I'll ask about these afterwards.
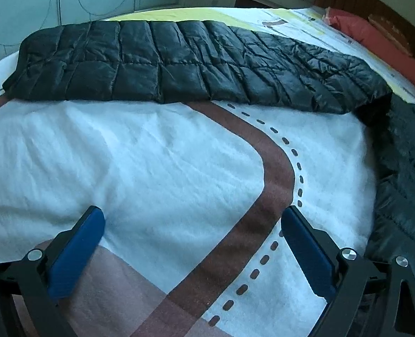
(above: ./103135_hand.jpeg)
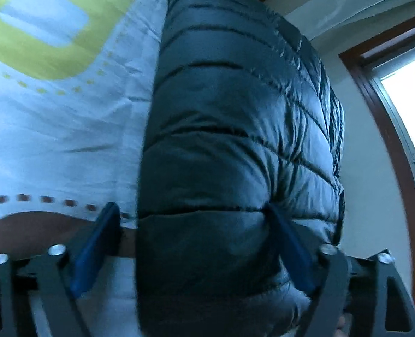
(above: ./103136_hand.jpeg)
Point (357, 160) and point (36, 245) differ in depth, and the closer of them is point (36, 245).
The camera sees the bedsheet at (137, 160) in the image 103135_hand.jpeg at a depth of 4.6 inches.
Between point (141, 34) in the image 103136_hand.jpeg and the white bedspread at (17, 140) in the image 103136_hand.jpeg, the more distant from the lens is point (141, 34) in the image 103136_hand.jpeg.
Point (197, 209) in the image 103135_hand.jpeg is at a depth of 4.3 inches.
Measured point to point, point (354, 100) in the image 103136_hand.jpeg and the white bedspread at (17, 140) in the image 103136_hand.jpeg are 39.8 inches apart.
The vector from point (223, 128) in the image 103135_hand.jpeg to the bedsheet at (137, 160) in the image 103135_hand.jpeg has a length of 2.4 inches.
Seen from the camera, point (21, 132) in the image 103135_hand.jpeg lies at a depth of 4.2 inches.
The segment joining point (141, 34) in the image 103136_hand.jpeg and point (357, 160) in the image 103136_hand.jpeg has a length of 33.1 inches.
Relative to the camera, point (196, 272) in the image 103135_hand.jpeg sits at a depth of 3.6 inches.
